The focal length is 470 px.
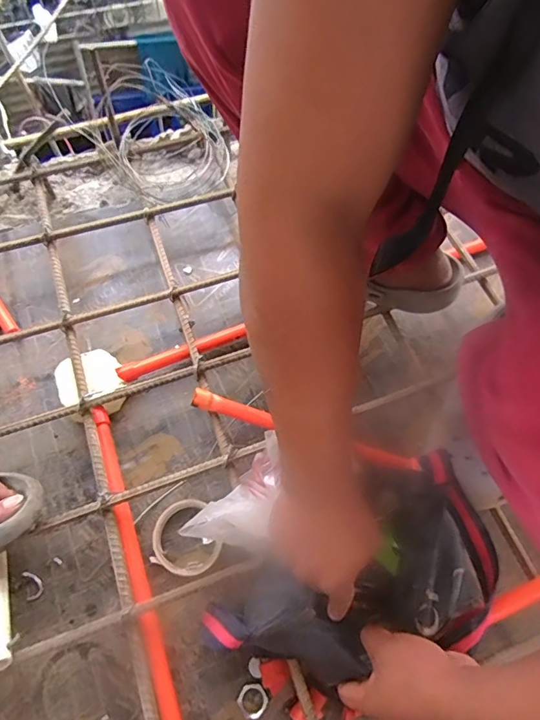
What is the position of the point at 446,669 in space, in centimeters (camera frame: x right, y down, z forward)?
(14.9, 26.1, 39.6)

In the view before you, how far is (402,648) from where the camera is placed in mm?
425

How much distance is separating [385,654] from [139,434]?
404 mm

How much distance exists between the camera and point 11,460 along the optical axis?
65.0cm

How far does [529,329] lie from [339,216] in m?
0.137

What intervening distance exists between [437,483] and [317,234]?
317 millimetres

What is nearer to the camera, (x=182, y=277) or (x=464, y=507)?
(x=464, y=507)

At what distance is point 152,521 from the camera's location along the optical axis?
0.622 m

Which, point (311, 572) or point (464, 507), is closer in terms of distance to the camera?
point (311, 572)

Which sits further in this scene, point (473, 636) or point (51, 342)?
point (51, 342)

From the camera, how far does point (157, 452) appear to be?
25.71 inches

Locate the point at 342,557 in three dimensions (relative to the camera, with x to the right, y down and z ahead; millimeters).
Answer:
(63, 173, 412)

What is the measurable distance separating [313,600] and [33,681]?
0.338 metres

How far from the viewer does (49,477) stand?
637 mm

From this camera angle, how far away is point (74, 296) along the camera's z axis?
2.602ft

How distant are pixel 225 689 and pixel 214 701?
16 mm

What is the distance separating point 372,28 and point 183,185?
0.690m

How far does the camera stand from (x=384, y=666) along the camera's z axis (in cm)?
42.3

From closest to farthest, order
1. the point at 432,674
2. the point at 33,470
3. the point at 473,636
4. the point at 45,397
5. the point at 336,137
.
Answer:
the point at 336,137
the point at 432,674
the point at 473,636
the point at 33,470
the point at 45,397

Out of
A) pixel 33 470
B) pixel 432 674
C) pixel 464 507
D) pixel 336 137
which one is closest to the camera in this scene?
pixel 336 137

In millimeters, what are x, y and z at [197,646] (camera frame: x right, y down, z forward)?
(-87, 342, 562)

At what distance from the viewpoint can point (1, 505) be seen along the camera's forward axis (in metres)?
0.536

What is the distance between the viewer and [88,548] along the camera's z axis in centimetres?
60.3
